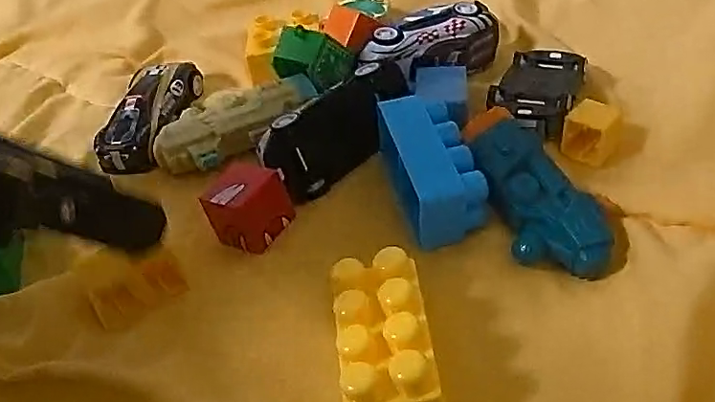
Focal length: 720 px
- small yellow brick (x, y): (139, 289)
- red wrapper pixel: not in frame
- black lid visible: no
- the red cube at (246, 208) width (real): 2.9cm
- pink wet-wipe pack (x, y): not in frame
